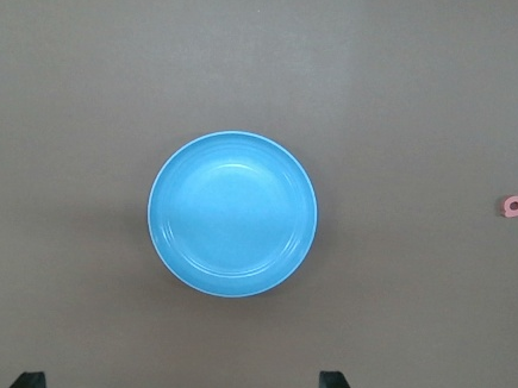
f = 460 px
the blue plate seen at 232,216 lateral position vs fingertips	right: 0.03m
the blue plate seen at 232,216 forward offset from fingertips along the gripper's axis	0.40m
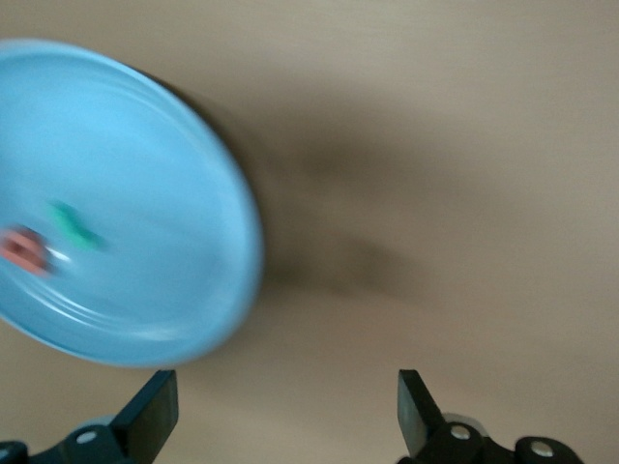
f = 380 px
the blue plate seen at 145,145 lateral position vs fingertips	left: 0.09m
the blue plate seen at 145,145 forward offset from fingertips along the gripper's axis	0.06m
